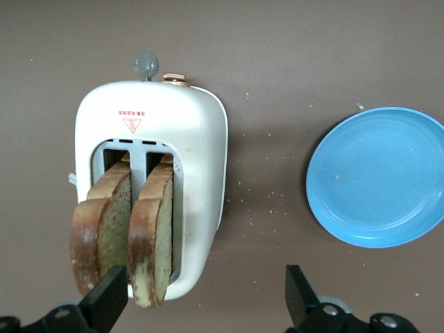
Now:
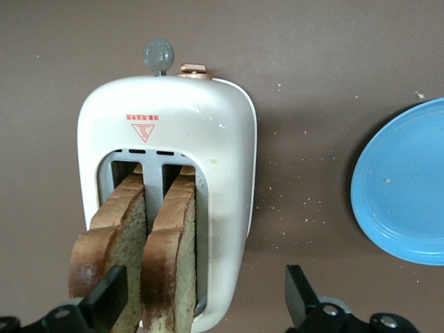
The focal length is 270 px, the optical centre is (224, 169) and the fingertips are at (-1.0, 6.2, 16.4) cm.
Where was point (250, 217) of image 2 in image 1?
[222, 208]
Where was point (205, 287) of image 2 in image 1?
[179, 258]
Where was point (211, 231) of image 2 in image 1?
[185, 207]
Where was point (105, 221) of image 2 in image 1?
[99, 193]
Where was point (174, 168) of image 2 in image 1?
[156, 157]
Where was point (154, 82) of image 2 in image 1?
[142, 86]
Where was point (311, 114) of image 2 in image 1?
[273, 120]
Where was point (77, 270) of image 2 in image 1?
[77, 229]
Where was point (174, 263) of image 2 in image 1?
[155, 222]
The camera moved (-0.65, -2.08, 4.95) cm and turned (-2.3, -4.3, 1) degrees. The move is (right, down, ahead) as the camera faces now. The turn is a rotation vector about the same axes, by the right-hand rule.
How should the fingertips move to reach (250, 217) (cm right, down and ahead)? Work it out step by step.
Same point in image 1: (222, 208)
Lens distortion: small
Corrected for the turn = (222, 208) rotated by (2.3, 4.3, -1) degrees = (243, 197)
Shift in y = 197 - 217 = -20 px
Pixels from centre = 197 - 169 = 28 px
Depth = (focal length * move down - pixels from centre * move ahead) / shift = (270 * (-2.08) - 28 * 4.95) / (-20) = (-561.6 - 138.6) / (-20) = -700.2 / (-20) = 35.0 cm
Right of the camera = (x - centre x) * depth / focal length = (250 - 224) * 35.0 / 270 = 3.4 cm
Down from the camera = (y - centre y) * depth / focal length = (217 - 169) * 35.0 / 270 = 6.2 cm
From the fingertips = (right, down, depth) - fingertips = (3.4, 6.2, 35.0) - (-1.0, 6.2, 16.4) = (4.4, 0.0, 18.6) cm
Between the fingers? no
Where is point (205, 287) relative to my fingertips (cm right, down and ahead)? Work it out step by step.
Same point in image 1: (179, 258)
Lens distortion: small
Corrected for the turn = (179, 258) rotated by (2.3, 4.3, -1) degrees = (201, 246)
Shift in y = 246 - 287 = -41 px
Pixels from centre = 246 - 169 = 77 px
Depth = (focal length * move down - pixels from centre * move ahead) / shift = (270 * (-2.08) - 77 * 4.95) / (-41) = (-561.6 - 381.15) / (-41) = -942.75 / (-41) = 23.0 cm
Right of the camera = (x - centre x) * depth / focal length = (205 - 224) * 23.0 / 270 = -1.6 cm
Down from the camera = (y - centre y) * depth / focal length = (287 - 169) * 23.0 / 270 = 10.1 cm
From the fingertips = (right, down, depth) - fingertips = (-1.6, 10.1, 23.0) - (-1.0, 6.2, 16.4) = (-0.6, 3.9, 6.6) cm
Between the fingers? no
